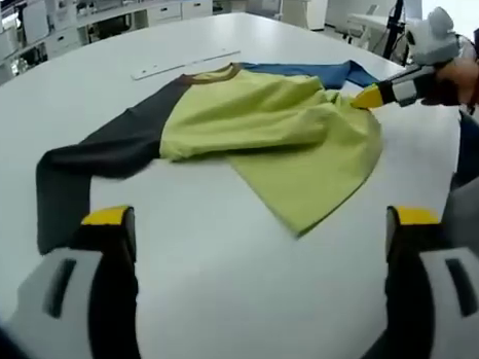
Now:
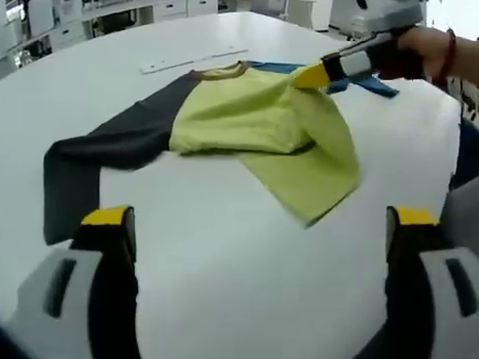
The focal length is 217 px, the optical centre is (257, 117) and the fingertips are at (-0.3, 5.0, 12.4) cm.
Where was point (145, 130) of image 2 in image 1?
[134, 138]
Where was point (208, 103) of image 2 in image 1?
[199, 107]
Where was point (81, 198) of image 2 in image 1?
[73, 206]
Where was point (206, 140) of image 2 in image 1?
[197, 145]
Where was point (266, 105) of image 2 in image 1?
[258, 107]
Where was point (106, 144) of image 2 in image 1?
[95, 154]
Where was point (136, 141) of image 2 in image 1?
[124, 150]
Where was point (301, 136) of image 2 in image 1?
[295, 138]
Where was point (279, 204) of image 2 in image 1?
[271, 213]
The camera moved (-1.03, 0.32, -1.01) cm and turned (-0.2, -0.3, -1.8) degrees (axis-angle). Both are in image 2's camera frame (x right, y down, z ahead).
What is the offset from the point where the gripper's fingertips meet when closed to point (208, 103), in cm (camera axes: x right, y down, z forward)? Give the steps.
Match in image 1: (199, 107)
Lens distortion: small
Corrected for the turn = (199, 107) rotated by (0.2, 0.3, 1.8) degrees = (201, 104)
Shift in x = 201 - 208 = -7 px, too small to triangulate
Estimated depth ~ 34.8 cm
Right of the camera ~ -8.1 cm
Down from the camera ~ -2.4 cm
Offset = (right, down, depth) - fingertips = (-8.1, -2.4, 34.8) - (-0.3, 5.0, 12.4) = (-7.8, -7.4, 22.4) cm
Would the fingertips close on that exact spot? no
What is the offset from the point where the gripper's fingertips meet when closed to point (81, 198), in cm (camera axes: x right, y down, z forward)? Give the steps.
Match in image 1: (73, 206)
Lens distortion: too large to triangulate
Estimated depth ~ 17.9 cm
Right of the camera ~ -20.7 cm
Down from the camera ~ 9.4 cm
Offset = (right, down, depth) - fingertips = (-20.7, 9.4, 17.9) - (-0.3, 5.0, 12.4) = (-20.4, 4.4, 5.5) cm
Would the fingertips close on that exact spot? no
